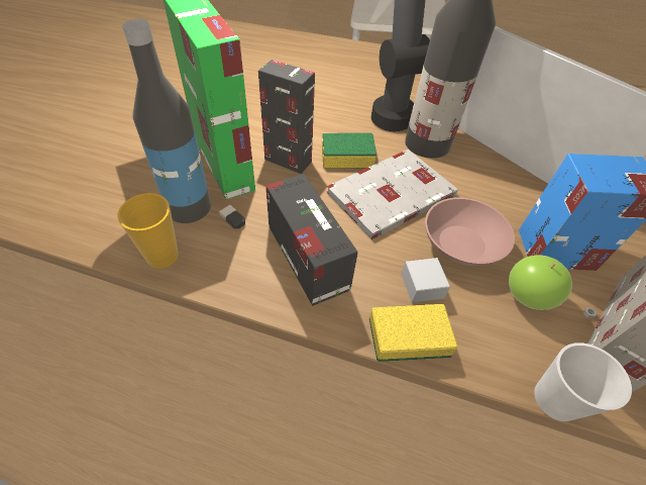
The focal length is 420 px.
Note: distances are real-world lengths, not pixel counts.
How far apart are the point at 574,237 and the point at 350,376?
0.908m

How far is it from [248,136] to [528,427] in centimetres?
120.9

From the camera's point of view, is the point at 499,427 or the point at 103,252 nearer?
the point at 103,252

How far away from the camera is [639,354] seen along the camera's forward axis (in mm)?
480

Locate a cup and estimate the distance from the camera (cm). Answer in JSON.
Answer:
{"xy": [585, 380], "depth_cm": 51.4}

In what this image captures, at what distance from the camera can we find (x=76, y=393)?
4.131 ft

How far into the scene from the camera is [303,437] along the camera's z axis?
122.9cm

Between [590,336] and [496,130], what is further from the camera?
[496,130]

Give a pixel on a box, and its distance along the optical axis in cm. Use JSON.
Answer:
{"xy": [591, 209], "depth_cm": 55.4}

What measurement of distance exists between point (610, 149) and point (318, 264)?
18.75 inches

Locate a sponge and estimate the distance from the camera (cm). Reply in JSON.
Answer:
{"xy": [348, 150], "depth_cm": 75.4}

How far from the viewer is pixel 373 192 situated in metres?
0.718

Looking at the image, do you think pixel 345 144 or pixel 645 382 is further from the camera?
pixel 345 144

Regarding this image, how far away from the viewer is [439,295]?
0.599 m

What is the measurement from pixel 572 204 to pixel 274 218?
0.399 metres

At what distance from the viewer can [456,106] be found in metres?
0.720

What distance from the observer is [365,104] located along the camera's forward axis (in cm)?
90.6

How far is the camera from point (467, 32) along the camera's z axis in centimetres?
62.2

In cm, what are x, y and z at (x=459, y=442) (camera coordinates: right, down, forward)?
(39.7, 58.3, 125.1)

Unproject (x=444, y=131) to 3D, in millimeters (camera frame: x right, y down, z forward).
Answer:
(214, -196, 758)
